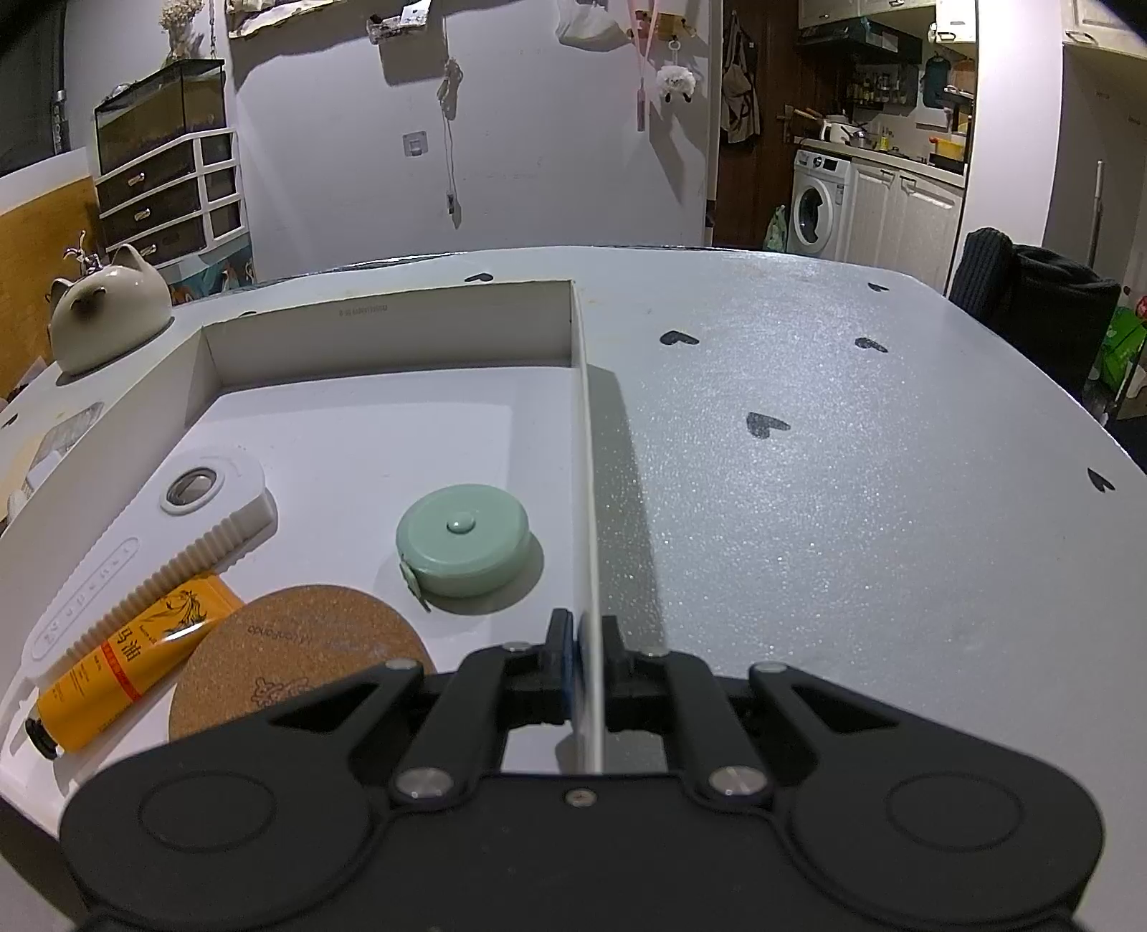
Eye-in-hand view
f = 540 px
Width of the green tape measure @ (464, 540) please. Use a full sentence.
The width of the green tape measure @ (464, 540) is 50 mm.
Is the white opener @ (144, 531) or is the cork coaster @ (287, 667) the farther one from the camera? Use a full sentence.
Of the white opener @ (144, 531) and the cork coaster @ (287, 667), the more distant from the viewpoint is the white opener.
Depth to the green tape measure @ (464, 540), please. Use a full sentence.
The green tape measure @ (464, 540) is at a depth of 191 mm.
